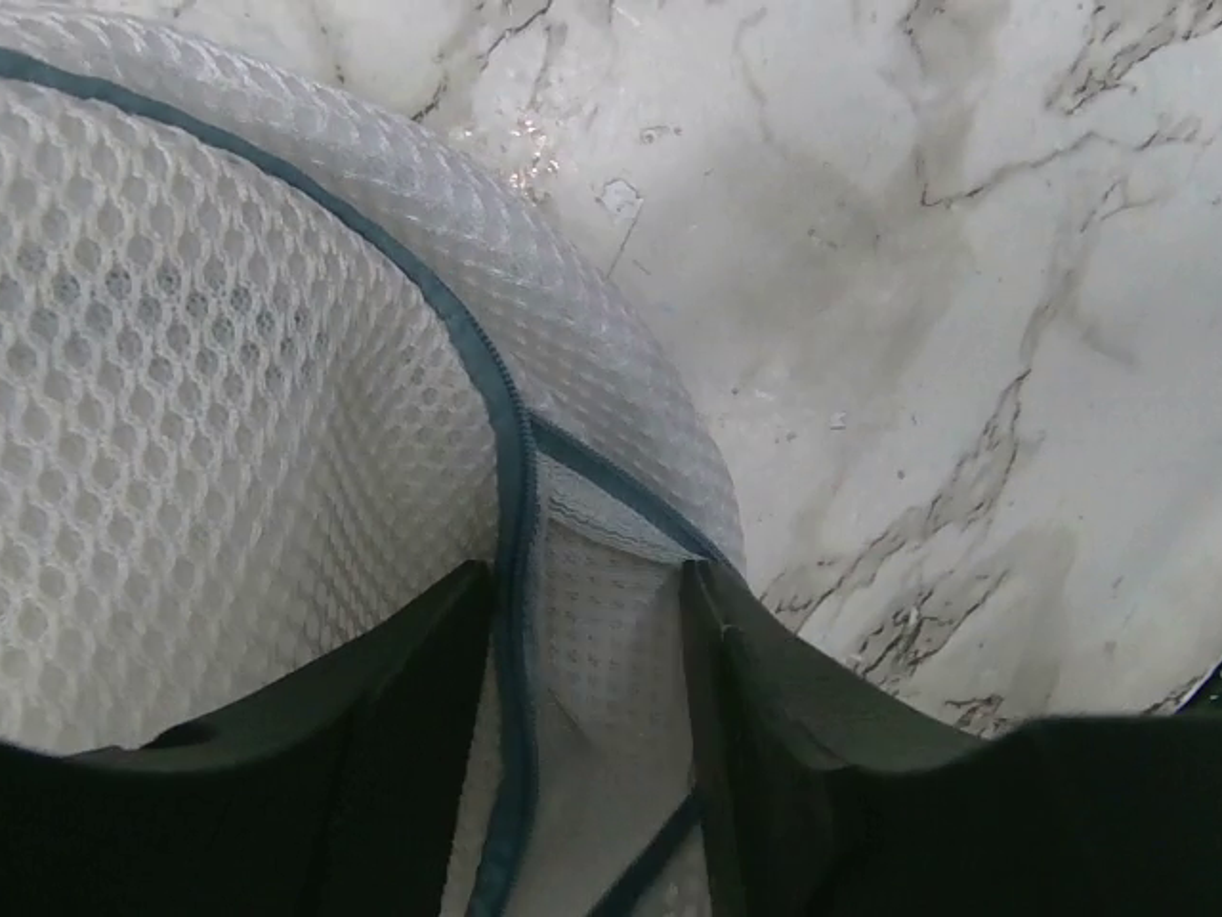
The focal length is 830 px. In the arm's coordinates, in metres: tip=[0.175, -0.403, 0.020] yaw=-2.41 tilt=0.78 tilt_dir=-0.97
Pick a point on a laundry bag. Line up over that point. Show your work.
Laundry bag: pixel (153, 383)
Where the gripper would land: (581, 565)
Gap right in the picture ≈ -0.074 m
Gap up in the picture ≈ 0.033 m
Picture right, in the arm's axes = (cos(yaw), sin(yaw)) = (cos(-2.41), sin(-2.41)) = (-0.744, -0.668)
Picture up, in the arm's axes = (-sin(yaw), cos(yaw)) = (0.668, -0.744)
Move = gap right · picture right + gap up · picture up = -0.074 · (-0.744, -0.668) + 0.033 · (0.668, -0.744) = (0.077, 0.025) m
Goal = tip + move = (0.175, -0.403) + (0.077, 0.025) = (0.252, -0.378) m
Length of the move = √(0.077² + 0.025²) = 0.081 m
Already lined up (within 0.02 m)? 0.081 ≥ 0.02, so no
